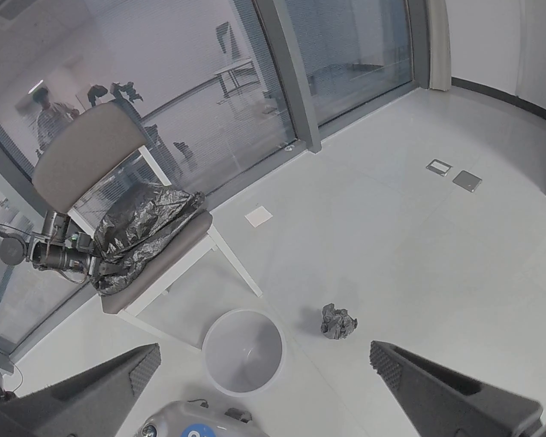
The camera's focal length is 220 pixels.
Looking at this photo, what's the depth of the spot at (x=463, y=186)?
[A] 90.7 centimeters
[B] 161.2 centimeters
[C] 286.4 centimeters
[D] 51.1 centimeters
[A] 90.7 centimeters
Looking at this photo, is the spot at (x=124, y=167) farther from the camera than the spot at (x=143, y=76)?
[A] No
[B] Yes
[B] Yes
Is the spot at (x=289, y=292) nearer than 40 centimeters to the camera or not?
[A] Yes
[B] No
[B] No
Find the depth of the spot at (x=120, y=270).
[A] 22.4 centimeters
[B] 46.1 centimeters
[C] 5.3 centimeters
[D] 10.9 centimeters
[B] 46.1 centimeters
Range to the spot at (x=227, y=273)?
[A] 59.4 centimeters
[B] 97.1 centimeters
[B] 97.1 centimeters
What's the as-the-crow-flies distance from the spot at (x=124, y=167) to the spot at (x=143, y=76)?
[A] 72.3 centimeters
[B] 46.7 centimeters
[B] 46.7 centimeters
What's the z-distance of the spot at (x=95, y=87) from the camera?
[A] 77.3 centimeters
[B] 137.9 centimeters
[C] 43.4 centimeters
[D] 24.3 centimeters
[A] 77.3 centimeters
